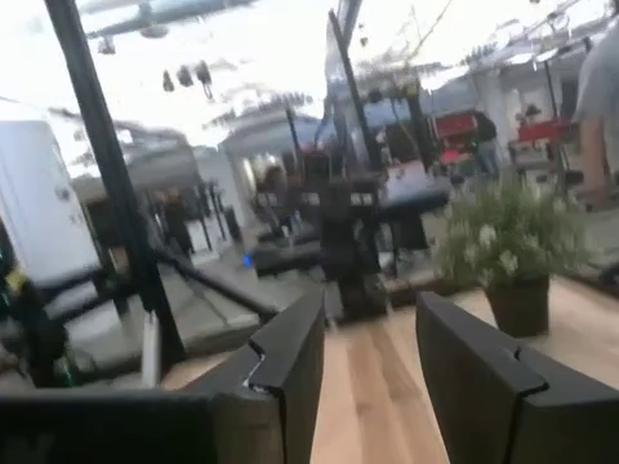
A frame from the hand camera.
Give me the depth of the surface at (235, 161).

444.9 centimeters

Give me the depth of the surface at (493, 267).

49.3 centimeters

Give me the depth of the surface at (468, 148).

450.7 centimeters

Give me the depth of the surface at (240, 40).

419.7 centimeters

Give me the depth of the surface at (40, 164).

403.7 centimeters

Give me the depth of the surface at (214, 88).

429.9 centimeters

